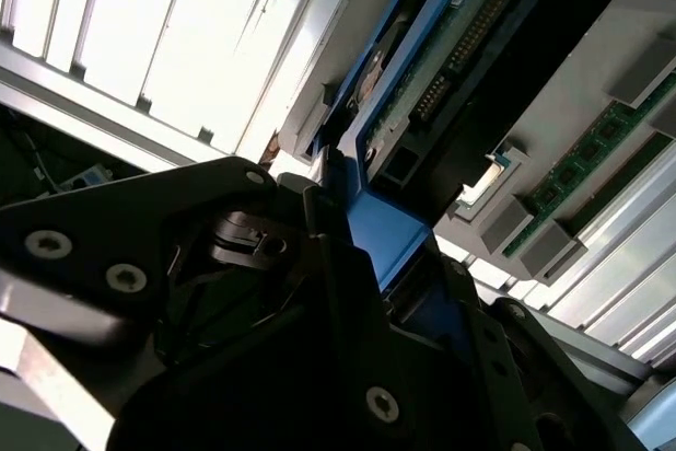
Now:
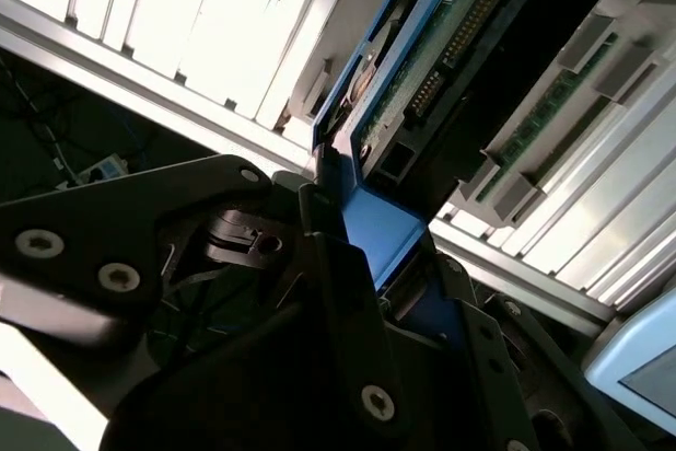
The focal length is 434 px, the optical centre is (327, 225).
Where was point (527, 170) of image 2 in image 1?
[562, 216]
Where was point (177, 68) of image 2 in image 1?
[140, 93]
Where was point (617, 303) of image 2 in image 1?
[654, 360]
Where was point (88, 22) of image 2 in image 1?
[26, 36]
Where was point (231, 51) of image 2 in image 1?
[205, 74]
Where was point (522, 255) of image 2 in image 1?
[547, 308]
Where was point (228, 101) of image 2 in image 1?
[202, 131]
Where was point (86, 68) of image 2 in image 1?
[28, 92]
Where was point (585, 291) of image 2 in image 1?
[618, 347]
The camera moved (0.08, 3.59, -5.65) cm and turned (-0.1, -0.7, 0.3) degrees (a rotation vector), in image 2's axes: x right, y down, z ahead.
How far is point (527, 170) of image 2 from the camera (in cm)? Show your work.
Match in image 1: (562, 216)
Lens distortion: small
With the camera's turn undone = (562, 216) rotated by (0.1, 0.7, -0.3) degrees = (569, 214)
Shift in y = 214 - 170 = 44 px
Pixels from centre = 214 - 225 = -11 px
Depth = (focal length * move down - pixels from centre * move ahead) / shift = (434 * 3.59 - (-11) * (-5.65)) / 44 = (1558.06 - 62.15) / 44 = 1495.91 / 44 = 34.0 cm
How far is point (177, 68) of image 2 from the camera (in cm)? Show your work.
Match in image 1: (140, 93)
Lens distortion: small
With the camera's turn undone = (140, 93) rotated by (0.1, 0.7, -0.3) degrees = (145, 94)
Shift in x = 145 - 177 = -32 px
Pixels from centre = 145 - 327 = -182 px
Depth = (focal length * move right - pixels from centre * move ahead) / shift = (434 * 0.08 - (-182) * (-5.65)) / (-32) = (34.72 - 1028.3) / (-32) = -993.58 / (-32) = 31.0 cm
